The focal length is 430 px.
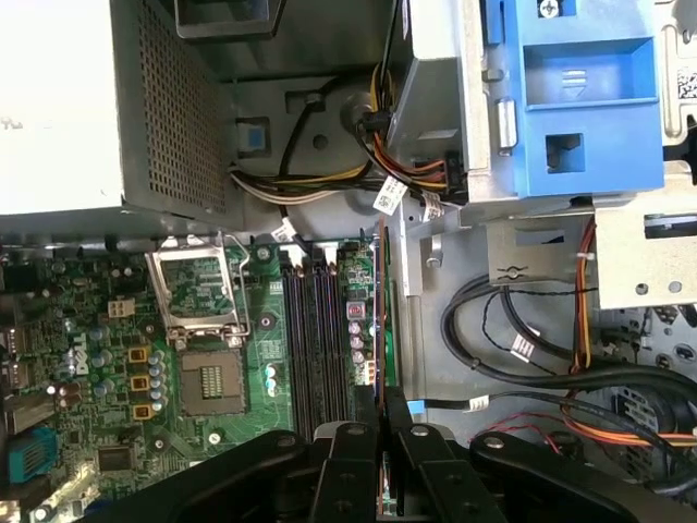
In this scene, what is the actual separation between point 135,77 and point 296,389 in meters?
0.195

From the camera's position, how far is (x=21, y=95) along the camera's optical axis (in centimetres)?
13.1

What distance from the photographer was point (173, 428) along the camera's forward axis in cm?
27.8

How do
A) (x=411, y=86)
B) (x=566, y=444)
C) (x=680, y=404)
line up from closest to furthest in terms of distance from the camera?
(x=411, y=86), (x=680, y=404), (x=566, y=444)

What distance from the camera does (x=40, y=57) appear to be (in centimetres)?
13.0

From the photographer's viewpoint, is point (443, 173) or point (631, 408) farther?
point (631, 408)

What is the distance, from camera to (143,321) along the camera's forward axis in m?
0.277

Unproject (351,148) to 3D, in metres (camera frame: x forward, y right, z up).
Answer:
(0.284, 0.001, 0.077)

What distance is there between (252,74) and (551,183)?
8.63 inches

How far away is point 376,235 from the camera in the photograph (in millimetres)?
275

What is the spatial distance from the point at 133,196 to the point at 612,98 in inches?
5.91

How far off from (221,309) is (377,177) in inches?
5.16

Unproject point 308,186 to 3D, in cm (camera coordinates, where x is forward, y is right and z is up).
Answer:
(27.5, -2.6, 5.0)

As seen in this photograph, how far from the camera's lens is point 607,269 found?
0.129 m

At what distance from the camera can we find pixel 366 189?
273mm

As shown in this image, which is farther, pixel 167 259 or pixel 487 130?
pixel 167 259

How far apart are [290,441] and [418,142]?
0.172m

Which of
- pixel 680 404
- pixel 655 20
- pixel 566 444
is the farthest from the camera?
pixel 566 444

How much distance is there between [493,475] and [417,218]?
7.68 inches

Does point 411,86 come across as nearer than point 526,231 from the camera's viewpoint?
Yes

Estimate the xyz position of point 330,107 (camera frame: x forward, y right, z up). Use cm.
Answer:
(28.3, -1.2, 10.5)

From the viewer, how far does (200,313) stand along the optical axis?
276mm

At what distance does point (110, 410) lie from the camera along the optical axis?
278mm
